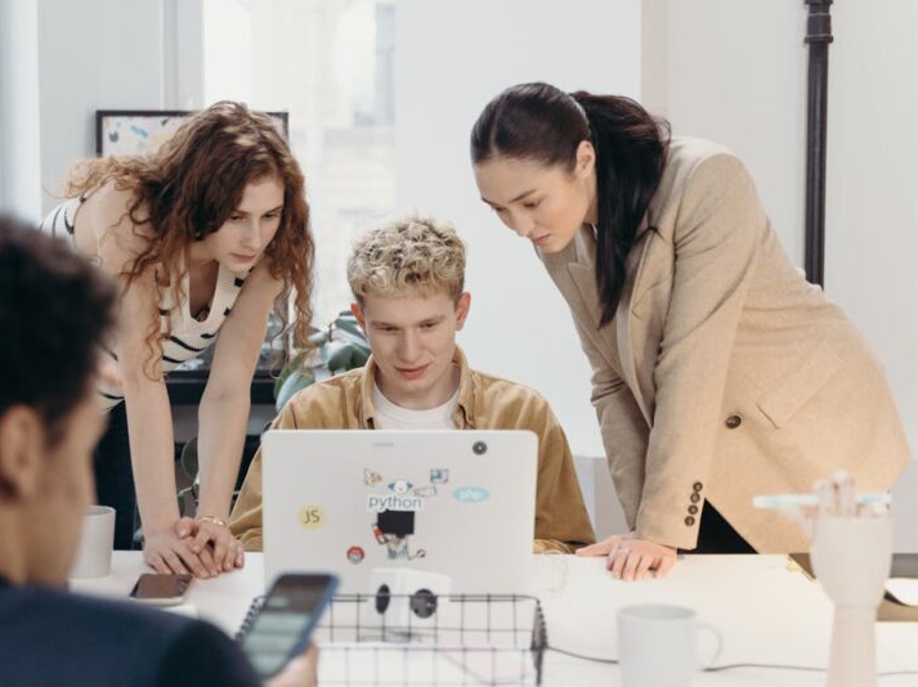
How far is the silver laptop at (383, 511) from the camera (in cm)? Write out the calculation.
Opposite edges: (260, 511), (536, 511)
Physical size across the line of sight ≈ 32.3 cm
Size in the image = 536 - 260 = 276 px
Focal length ≈ 1340 px
Depth = focal length × physical size / size in the image = 1340 × 32.3 / 276 = 156.8 cm
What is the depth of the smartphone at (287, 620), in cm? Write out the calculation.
Opposite edges: (334, 575), (259, 676)
Physical size across the line of sight ≈ 9.1 cm
Size in the image = √((334 - 259)² + (676 - 575)²) = 126 px
Depth = focal length × physical size / size in the image = 1340 × 9.1 / 126 = 96.8 cm
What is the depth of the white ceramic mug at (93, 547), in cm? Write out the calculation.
Opposite edges: (106, 506), (88, 579)
Physical size across the line of sight ≈ 10.4 cm
Size in the image = √((106 - 88)² + (579 - 506)²) = 75 px
Depth = focal length × physical size / size in the image = 1340 × 10.4 / 75 = 185.8 cm
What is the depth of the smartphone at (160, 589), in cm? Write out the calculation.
Opposite edges: (132, 587), (187, 591)
Physical size across the line of sight ≈ 7.2 cm
Size in the image = √((187 - 132)² + (591 - 587)²) = 55 px
Depth = focal length × physical size / size in the image = 1340 × 7.2 / 55 = 175.4 cm
